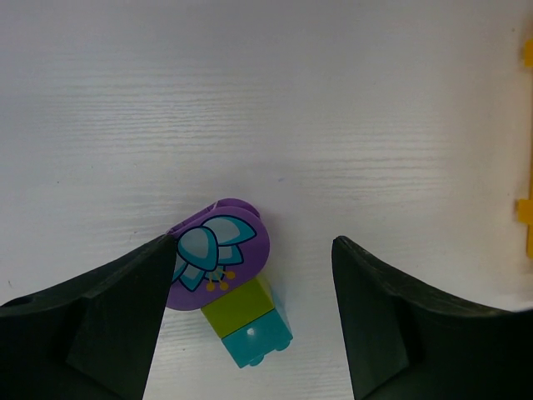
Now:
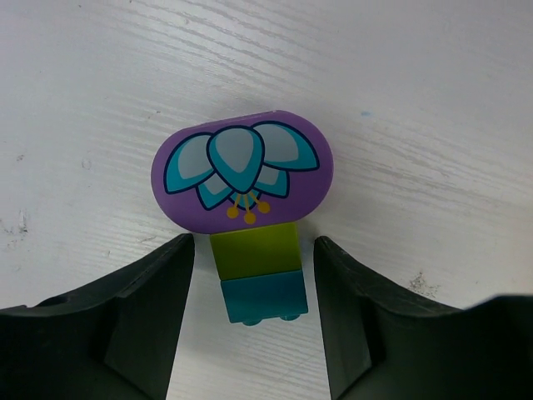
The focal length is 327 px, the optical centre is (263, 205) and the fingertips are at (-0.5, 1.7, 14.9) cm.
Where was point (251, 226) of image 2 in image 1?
[227, 291]
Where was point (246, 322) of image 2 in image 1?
[252, 363]
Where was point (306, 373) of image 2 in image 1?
[323, 390]
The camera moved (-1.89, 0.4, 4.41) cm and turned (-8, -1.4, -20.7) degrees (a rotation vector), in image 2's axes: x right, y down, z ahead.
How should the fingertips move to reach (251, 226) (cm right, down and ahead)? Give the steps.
Match in image 1: (227, 291)
Lens distortion: small
Corrected for the turn = (227, 291) rotated by (8, 1.4, 20.7) degrees = (216, 228)
Disparity in x = 216 - 251 = -35 px
Pixels from centre = 216 - 263 = -47 px
Depth = (focal length * move right - pixels from centre * move ahead) / disparity = (327 * (-1.89) - (-47) * 4.41) / (-35) = (-618.03 - (-207.27)) / (-35) = -410.76 / (-35) = 11.7 cm
Right of the camera = (x - centre x) * depth / focal length = (251 - 263) * 11.7 / 327 = -0.4 cm
Down from the camera = (y - centre y) * depth / focal length = (226 - 205) * 11.7 / 327 = 0.8 cm
Offset = (right, down, depth) - fingertips = (-0.4, 0.8, 11.7) - (-0.5, 1.7, 14.9) = (0.1, -0.9, -3.2) cm
Is that point where the fingertips would close? no
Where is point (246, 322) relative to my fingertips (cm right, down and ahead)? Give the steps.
Match in image 1: (252, 363)
Lens distortion: small
Corrected for the turn = (252, 363) rotated by (8, 1.4, 20.7) degrees = (216, 299)
Disparity in x = 216 - 246 = -30 px
Pixels from centre = 216 - 263 = -47 px
Depth = (focal length * move right - pixels from centre * move ahead) / disparity = (327 * (-1.89) - (-47) * 4.41) / (-30) = (-618.03 - (-207.27)) / (-30) = -410.76 / (-30) = 13.7 cm
Right of the camera = (x - centre x) * depth / focal length = (246 - 263) * 13.7 / 327 = -0.7 cm
Down from the camera = (y - centre y) * depth / focal length = (322 - 205) * 13.7 / 327 = 4.9 cm
Offset = (right, down, depth) - fingertips = (-0.7, 4.9, 13.7) - (-0.5, 1.7, 14.9) = (-0.2, 3.2, -1.2) cm
Is that point where the fingertips would close? maybe
